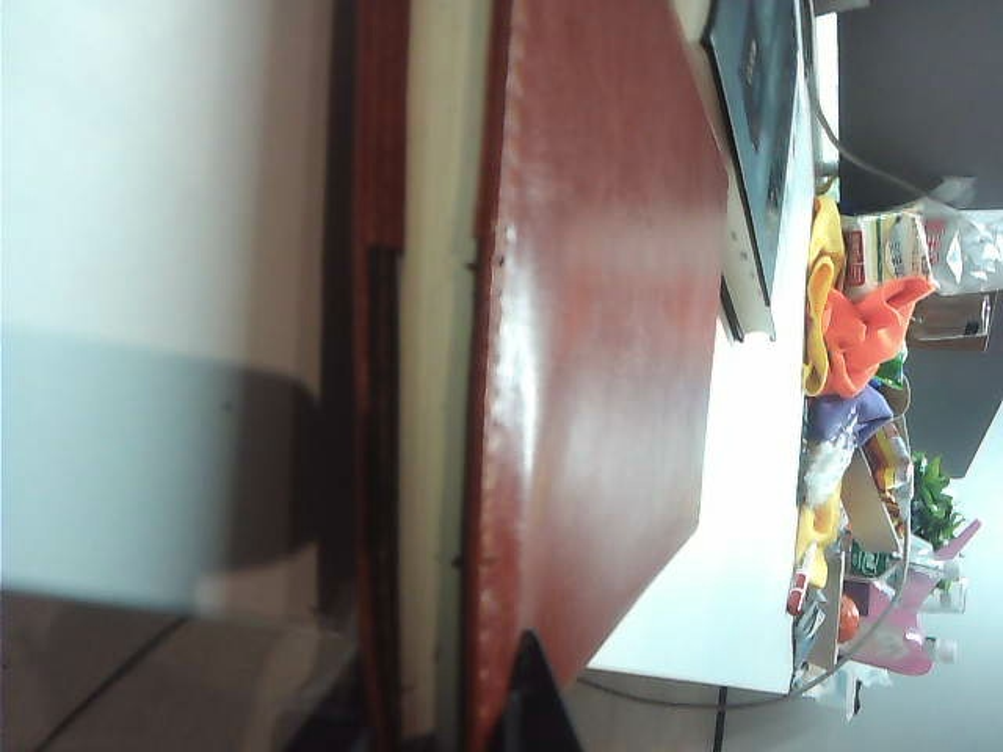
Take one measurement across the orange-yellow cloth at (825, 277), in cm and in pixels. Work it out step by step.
Real size ≈ 24.1 cm
Edge pixels: (820, 392), (829, 198)
Apparent size = √((829 − 820)² + (392 − 198)²) = 194 px
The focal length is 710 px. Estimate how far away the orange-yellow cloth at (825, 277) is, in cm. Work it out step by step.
Depth = focal length × real size / apparent size = 710 × 24.1 / 194 = 88.2 cm
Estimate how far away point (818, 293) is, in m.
0.861
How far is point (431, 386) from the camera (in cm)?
8.2
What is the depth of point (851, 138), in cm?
91.9
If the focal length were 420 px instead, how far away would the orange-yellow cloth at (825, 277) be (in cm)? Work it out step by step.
Depth = focal length × real size / apparent size = 420 × 24.1 / 194 = 52.2 cm
